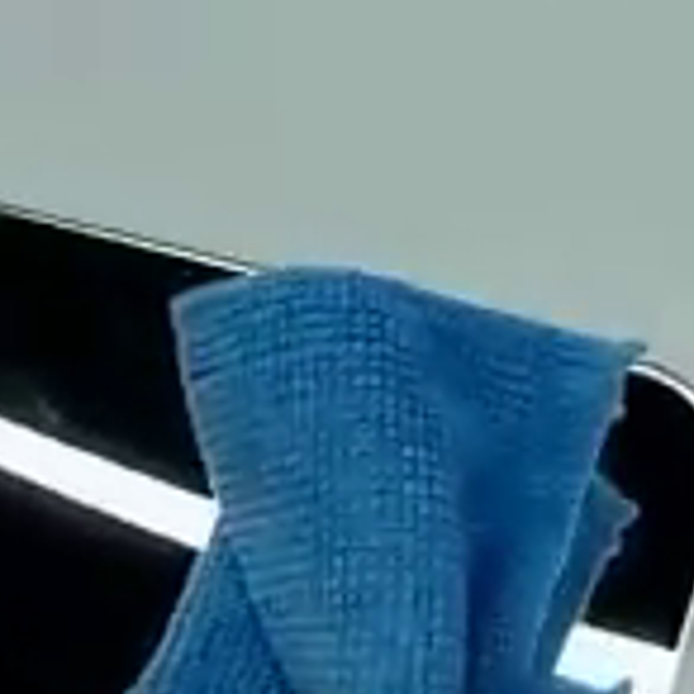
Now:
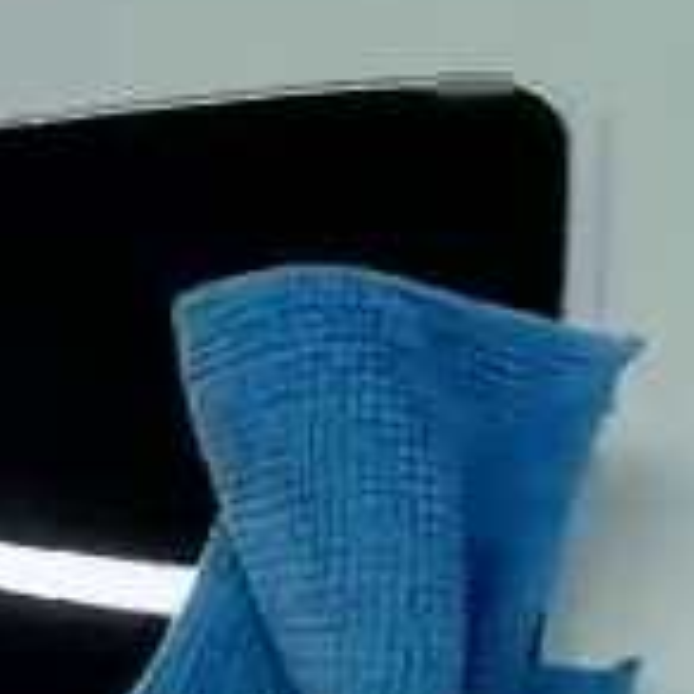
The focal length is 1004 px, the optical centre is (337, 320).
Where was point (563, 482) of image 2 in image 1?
moved
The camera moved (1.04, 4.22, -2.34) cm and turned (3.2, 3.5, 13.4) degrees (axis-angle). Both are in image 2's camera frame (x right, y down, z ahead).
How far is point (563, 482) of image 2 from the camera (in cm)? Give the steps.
Match in image 1: it moved, so can't triangulate
Depth ≈ 11.5 cm
